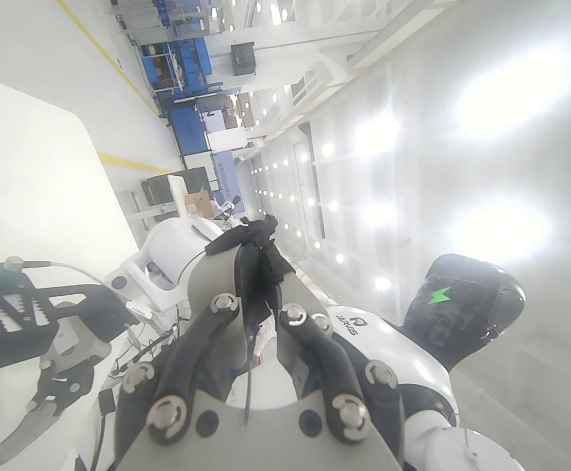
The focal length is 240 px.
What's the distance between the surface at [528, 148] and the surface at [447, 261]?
approx. 4.00 metres
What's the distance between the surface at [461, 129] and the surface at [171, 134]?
approx. 6.35 metres
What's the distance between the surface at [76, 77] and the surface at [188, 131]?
approx. 4.32 metres
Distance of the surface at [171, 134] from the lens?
approx. 6.45 metres
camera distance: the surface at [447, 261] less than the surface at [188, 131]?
yes
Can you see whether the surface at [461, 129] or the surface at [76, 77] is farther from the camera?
the surface at [461, 129]
